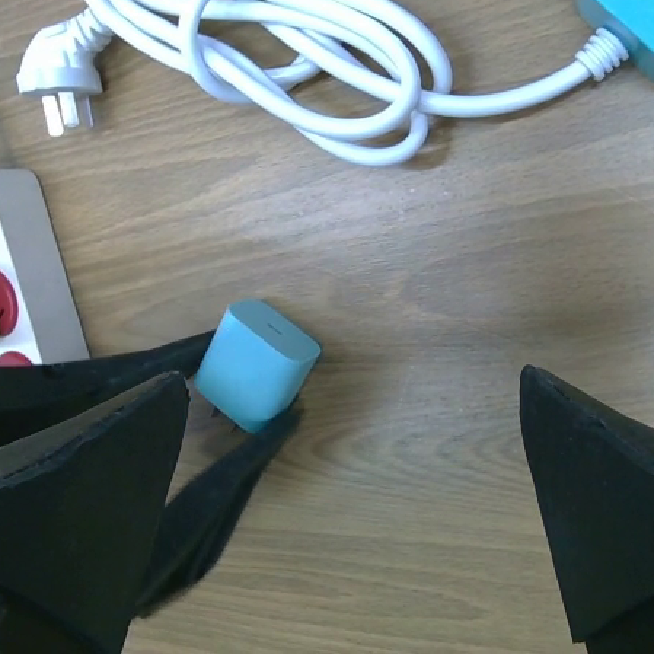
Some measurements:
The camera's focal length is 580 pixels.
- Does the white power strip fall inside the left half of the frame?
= yes
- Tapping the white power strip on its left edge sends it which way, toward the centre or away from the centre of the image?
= toward the centre
